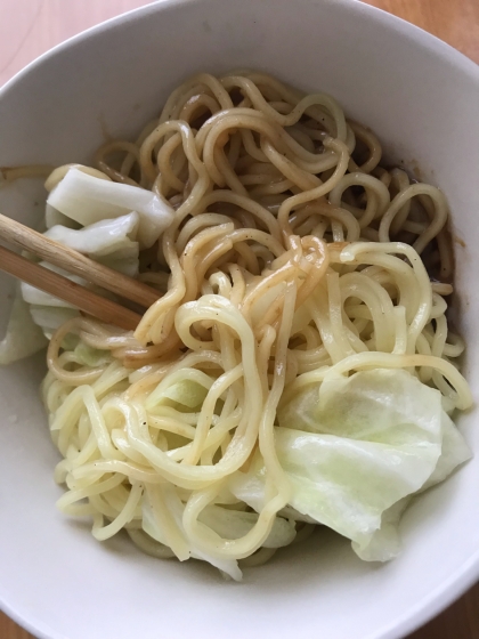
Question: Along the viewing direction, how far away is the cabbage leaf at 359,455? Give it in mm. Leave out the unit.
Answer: 208

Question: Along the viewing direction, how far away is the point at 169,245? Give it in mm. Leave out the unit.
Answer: 237

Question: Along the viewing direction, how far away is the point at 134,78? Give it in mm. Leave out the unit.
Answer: 234

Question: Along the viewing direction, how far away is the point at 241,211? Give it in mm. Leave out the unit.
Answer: 243

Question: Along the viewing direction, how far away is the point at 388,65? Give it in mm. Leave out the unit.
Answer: 221

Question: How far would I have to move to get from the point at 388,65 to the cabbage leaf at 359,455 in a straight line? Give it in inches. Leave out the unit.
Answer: 4.0

